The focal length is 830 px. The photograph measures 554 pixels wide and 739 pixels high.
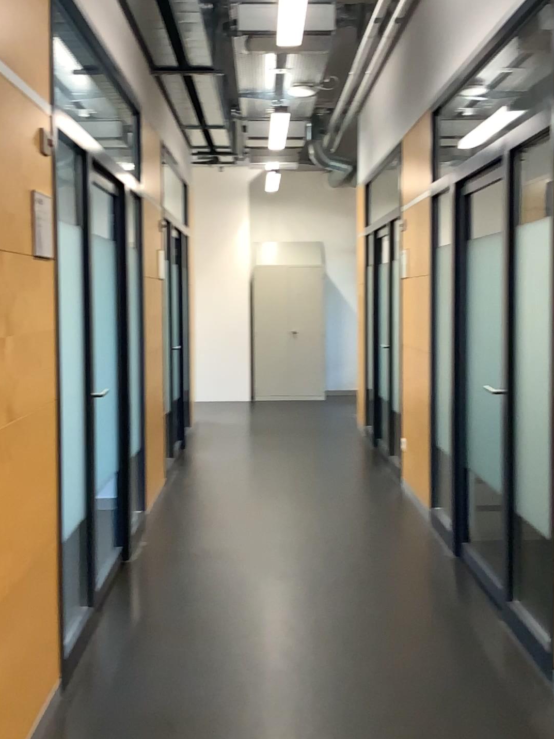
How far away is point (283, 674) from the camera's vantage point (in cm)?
318

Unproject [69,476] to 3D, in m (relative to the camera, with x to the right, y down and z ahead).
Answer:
(-0.83, 0.43, 3.33)

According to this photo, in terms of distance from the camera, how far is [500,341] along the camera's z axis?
3644mm

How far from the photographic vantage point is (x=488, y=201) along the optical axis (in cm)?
376

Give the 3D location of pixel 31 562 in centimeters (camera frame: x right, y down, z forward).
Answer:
(-78, 61, 267)

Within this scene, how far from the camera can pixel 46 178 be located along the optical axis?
9.24 ft

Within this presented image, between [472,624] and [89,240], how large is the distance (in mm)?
2413

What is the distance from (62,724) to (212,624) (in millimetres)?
929

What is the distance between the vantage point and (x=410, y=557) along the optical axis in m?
4.53

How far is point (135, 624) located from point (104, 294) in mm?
1547

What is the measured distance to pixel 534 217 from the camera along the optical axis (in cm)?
317

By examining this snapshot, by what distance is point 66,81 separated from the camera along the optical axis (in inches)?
127

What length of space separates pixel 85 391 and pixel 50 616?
1117mm

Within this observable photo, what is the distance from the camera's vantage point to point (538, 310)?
126 inches

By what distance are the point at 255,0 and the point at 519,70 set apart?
216cm

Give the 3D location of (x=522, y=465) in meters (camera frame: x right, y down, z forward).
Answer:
(1.01, 0.39, 3.42)

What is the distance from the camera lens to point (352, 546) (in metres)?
4.70

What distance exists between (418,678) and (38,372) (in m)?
1.79
